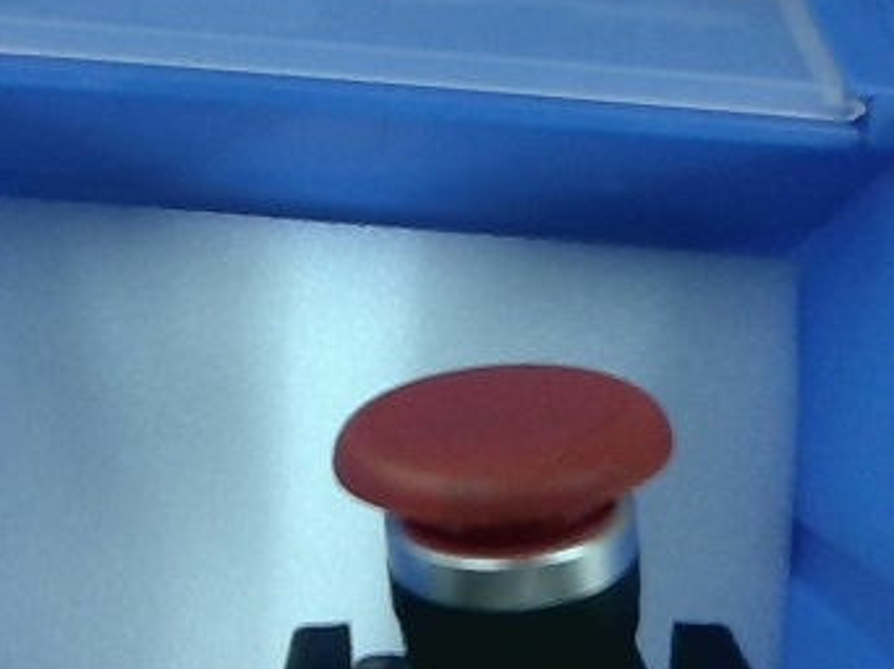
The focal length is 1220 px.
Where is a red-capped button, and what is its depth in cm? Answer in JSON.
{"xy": [495, 458], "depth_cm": 13.7}
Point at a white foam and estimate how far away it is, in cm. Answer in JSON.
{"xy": [134, 380], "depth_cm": 23.4}
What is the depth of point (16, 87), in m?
0.20
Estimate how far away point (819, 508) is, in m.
0.23
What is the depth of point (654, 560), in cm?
24.0
